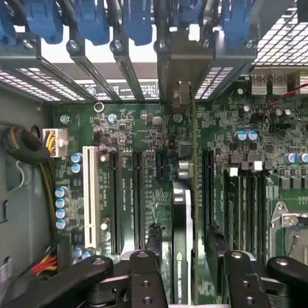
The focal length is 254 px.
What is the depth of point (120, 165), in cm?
22.4
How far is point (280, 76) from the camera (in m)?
0.21
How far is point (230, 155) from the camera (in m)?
0.23
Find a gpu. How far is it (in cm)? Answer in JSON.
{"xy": [181, 219], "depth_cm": 15.6}
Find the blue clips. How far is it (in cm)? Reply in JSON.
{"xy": [138, 19], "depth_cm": 10.3}
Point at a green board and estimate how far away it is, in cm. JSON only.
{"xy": [302, 128], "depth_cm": 23.0}
